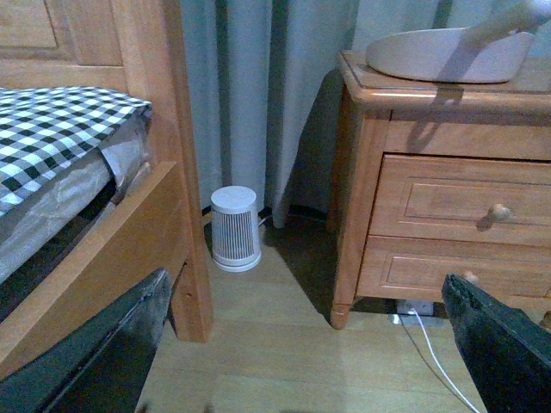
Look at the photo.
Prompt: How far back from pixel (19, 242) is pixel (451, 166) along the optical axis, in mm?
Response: 226 millimetres

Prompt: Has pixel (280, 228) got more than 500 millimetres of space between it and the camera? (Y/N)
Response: Y

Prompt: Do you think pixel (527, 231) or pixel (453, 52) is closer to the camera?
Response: pixel (453, 52)

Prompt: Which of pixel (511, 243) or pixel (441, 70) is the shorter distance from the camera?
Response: pixel (441, 70)

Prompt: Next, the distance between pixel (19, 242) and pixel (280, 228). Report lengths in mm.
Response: 779 millimetres

